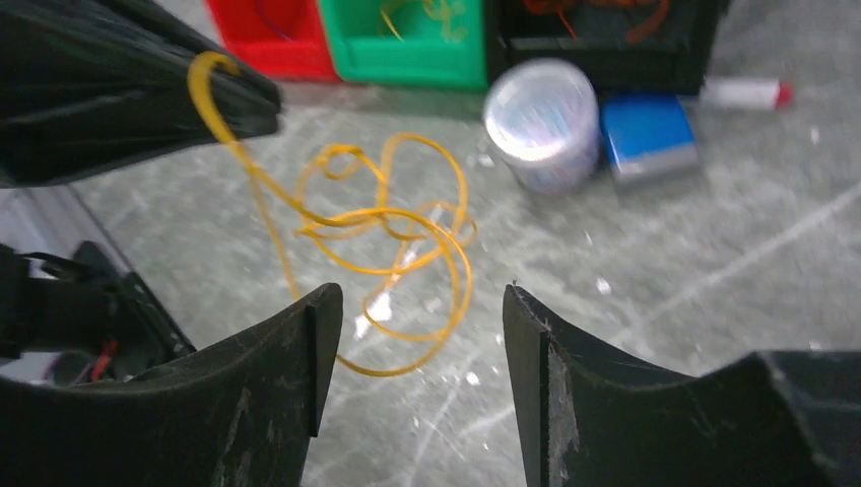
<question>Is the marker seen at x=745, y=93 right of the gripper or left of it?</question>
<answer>Right, I think.</answer>
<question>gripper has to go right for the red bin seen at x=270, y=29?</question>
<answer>no</answer>
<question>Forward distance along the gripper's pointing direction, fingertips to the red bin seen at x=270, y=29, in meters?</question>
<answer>0.320 m forward.</answer>
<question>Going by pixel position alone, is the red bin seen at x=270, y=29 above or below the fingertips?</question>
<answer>The red bin seen at x=270, y=29 appears above the fingertips in the photo.</answer>
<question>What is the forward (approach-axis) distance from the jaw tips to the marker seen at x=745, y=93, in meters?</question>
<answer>0.131 m ahead.</answer>
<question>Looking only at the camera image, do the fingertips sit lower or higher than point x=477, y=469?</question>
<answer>The fingertips are higher in the camera image.</answer>
